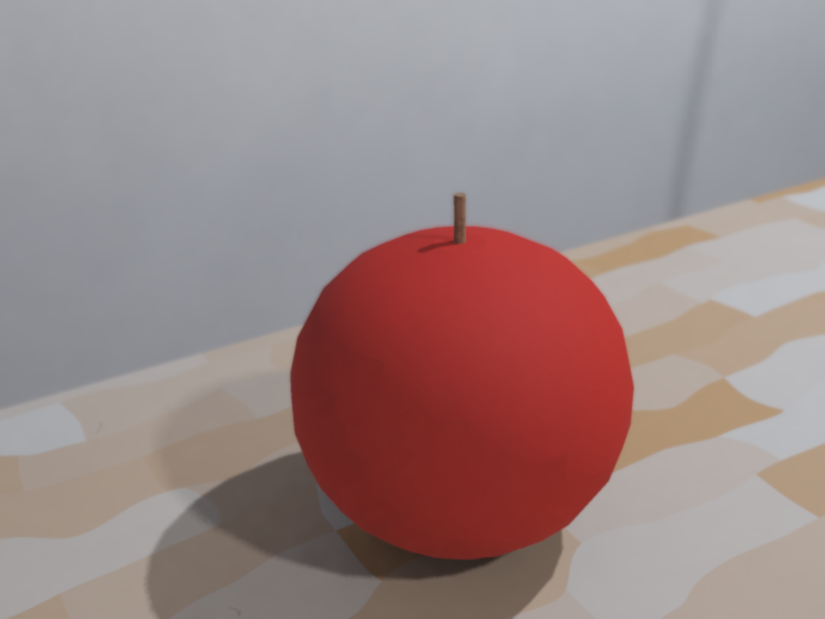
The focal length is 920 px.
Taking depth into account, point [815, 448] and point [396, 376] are 13.1 centimeters apart.
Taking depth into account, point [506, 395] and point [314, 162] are 33.0 centimeters apart.
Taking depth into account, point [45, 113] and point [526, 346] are 30.4 centimeters apart.
